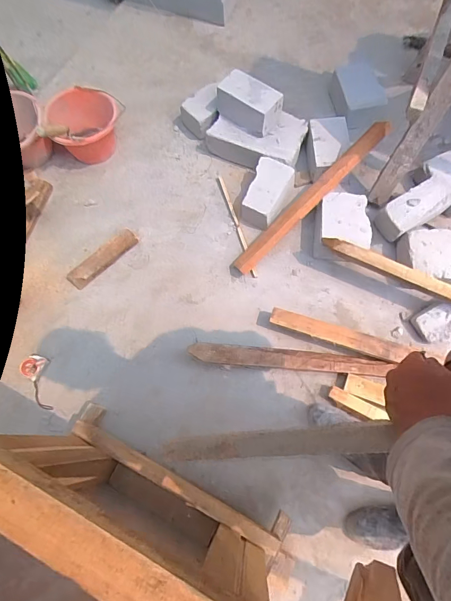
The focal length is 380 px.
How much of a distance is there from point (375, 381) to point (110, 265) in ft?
3.005

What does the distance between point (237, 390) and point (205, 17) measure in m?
1.712

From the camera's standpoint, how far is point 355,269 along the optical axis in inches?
49.98

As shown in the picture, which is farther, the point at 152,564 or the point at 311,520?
the point at 311,520

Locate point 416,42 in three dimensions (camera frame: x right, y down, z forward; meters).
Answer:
(0.788, -1.066, 1.559)

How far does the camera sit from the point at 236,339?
1196mm

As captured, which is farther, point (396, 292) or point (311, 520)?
point (396, 292)

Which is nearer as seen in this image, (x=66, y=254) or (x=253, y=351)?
(x=253, y=351)

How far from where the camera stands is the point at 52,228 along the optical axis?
4.440 feet

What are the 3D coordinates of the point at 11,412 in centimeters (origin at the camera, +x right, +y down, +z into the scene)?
(-64.7, 34.0, 114.7)

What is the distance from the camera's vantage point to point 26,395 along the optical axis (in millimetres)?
1164

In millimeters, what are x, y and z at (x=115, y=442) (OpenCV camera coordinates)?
(-277, 358, 953)

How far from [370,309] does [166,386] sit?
0.685m

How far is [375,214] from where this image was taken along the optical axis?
127.2cm

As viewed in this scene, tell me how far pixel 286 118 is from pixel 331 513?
125.4cm

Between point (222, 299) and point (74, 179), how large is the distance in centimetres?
75.1

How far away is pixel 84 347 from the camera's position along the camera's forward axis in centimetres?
121.2

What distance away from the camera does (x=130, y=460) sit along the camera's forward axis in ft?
3.060

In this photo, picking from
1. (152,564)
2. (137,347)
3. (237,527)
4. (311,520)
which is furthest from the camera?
(137,347)

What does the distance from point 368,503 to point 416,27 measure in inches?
72.81

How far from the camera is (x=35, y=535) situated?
0.370 meters

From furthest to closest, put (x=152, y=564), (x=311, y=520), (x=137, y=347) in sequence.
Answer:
(x=137, y=347) > (x=311, y=520) > (x=152, y=564)

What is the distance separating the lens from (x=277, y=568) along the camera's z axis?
91.3 centimetres
